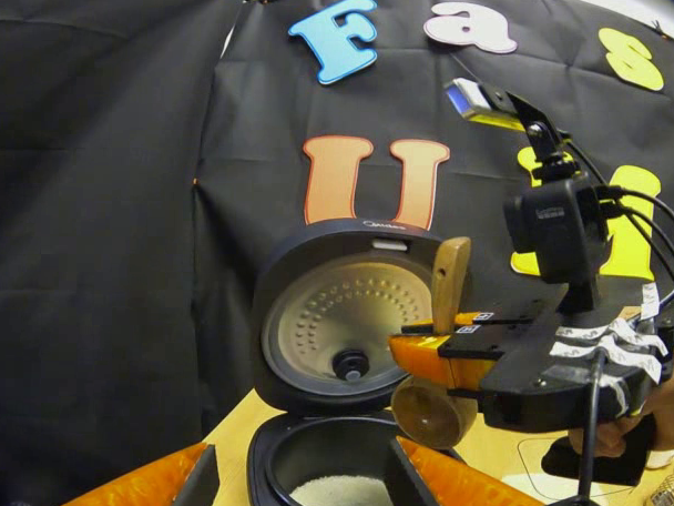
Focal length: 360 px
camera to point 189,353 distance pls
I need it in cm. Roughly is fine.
77
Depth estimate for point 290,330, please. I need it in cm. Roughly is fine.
30
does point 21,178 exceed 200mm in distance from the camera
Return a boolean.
true
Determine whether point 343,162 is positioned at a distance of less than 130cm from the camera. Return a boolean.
true
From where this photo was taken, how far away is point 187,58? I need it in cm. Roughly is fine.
72
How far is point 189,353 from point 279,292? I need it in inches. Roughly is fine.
25
